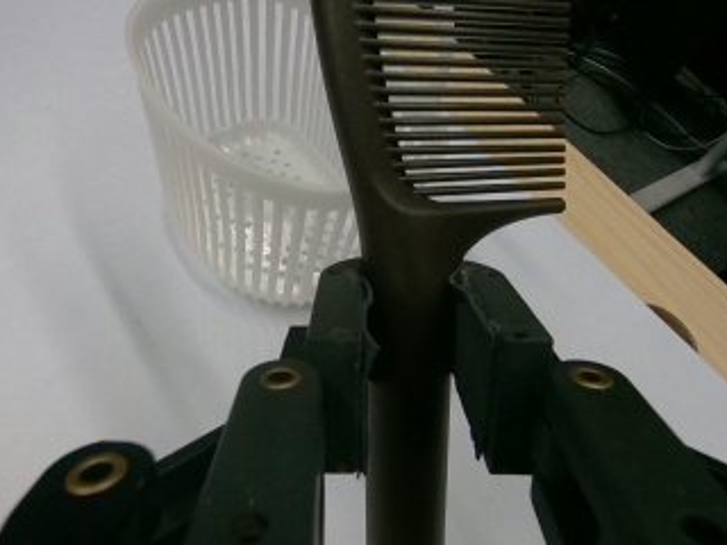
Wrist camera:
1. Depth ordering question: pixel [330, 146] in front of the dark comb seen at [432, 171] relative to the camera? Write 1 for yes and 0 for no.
0
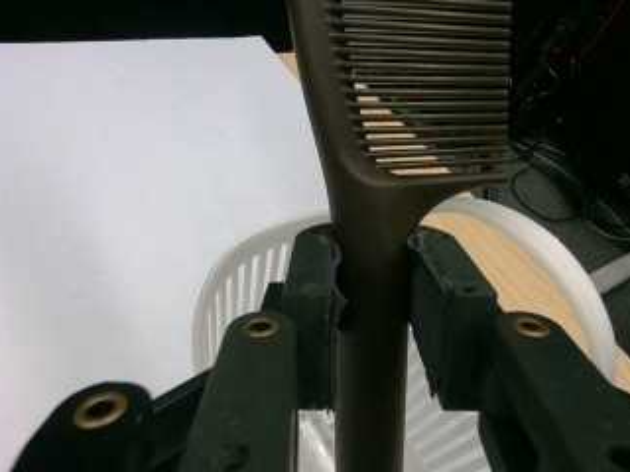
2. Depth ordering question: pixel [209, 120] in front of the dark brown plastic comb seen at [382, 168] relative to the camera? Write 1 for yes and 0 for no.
0
